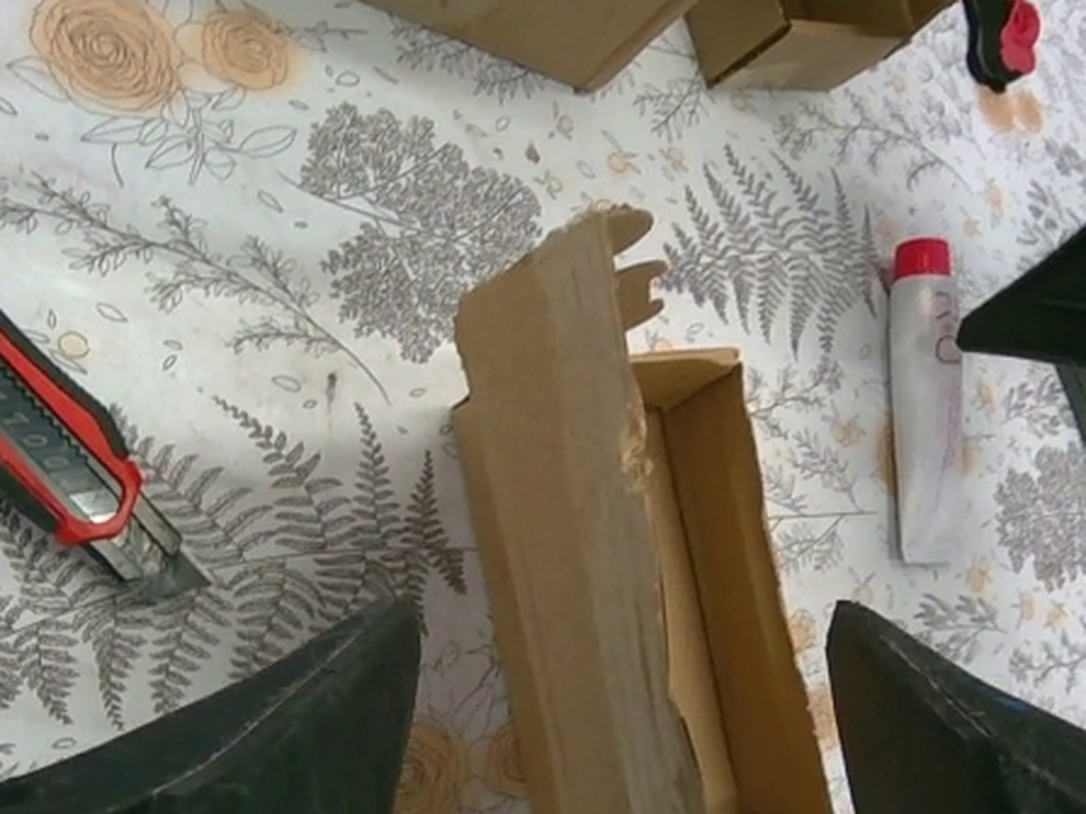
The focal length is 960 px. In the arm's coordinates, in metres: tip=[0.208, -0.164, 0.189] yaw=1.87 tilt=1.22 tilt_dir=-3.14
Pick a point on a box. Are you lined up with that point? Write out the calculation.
Box: at (659, 708)
Where the gripper would land if lowered straight down: (267, 680)
Error right in the picture ≈ 0.017 m
Error up in the picture ≈ -0.013 m
Picture right, in the arm's axes = (cos(yaw), sin(yaw)) = (cos(1.87), sin(1.87)) = (-0.295, 0.956)
Picture up, in the arm's axes = (-sin(yaw), cos(yaw)) = (-0.956, -0.295)
Move = error right × picture right + error up × picture up = 0.017 × (-0.295, 0.956) + (-0.013) × (-0.956, -0.295) = (0.007, 0.020) m
Target = tip + move = (0.208, -0.164) + (0.007, 0.020) = (0.215, -0.144) m
Length of the move = √(0.007² + 0.020²) = 0.021 m
Lined up (within 0.02 m)? 0.021 ≥ 0.02, so no
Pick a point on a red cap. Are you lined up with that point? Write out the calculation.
Red cap: at (919, 258)
Where the gripper would land if lowered straight down: (267, 680)
Error right in the picture ≈ 0.281 m
Error up in the picture ≈ 0.214 m
Picture right, in the arm's axes = (cos(yaw), sin(yaw)) = (cos(1.87), sin(1.87)) = (-0.295, 0.956)
Picture up, in the arm's axes = (-sin(yaw), cos(yaw)) = (-0.956, -0.295)
Move = error right × picture right + error up × picture up = 0.281 × (-0.295, 0.956) + 0.214 × (-0.956, -0.295) = (-0.287, 0.206) m
Target = tip + move = (0.208, -0.164) + (-0.287, 0.206) = (-0.079, 0.042) m
Length of the move = √((-0.287)² + 0.206²) = 0.353 m
Lined up (within 0.02 m)? 0.353 ≥ 0.02, so no
